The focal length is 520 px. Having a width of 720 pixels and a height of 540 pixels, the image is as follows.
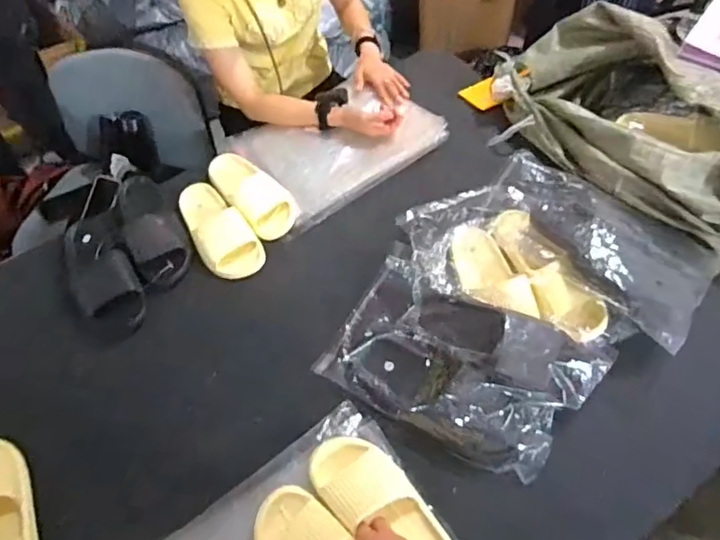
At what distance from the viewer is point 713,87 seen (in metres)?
0.93

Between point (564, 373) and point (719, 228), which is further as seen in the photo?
point (719, 228)

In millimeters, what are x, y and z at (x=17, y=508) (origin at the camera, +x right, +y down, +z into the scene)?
(-494, 343, 755)

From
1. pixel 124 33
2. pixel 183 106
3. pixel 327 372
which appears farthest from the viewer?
pixel 124 33

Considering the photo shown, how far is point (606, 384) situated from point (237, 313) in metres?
0.62

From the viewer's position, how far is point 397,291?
2.940 feet

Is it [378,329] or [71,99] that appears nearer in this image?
[378,329]

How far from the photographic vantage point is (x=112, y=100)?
1387mm

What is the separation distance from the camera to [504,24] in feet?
6.80

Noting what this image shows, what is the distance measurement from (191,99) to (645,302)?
1.14 meters

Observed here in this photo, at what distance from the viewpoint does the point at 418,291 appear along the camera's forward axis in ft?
2.80

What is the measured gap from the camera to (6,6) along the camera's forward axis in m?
1.56

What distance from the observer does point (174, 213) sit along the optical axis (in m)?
1.03

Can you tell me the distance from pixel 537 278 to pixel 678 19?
2.066 feet

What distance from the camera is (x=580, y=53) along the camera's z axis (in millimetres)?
1128

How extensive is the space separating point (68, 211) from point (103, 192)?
0.725 ft

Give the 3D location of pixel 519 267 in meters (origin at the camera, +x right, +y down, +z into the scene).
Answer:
(0.273, -0.003, 0.898)

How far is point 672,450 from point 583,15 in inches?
35.27

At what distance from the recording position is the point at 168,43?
6.733 ft

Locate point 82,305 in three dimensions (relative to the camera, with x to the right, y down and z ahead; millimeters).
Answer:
(-476, 61, 899)

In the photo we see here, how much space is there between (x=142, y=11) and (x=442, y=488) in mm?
2075

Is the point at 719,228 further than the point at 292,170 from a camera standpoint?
No

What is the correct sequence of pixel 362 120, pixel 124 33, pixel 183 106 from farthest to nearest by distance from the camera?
1. pixel 124 33
2. pixel 183 106
3. pixel 362 120
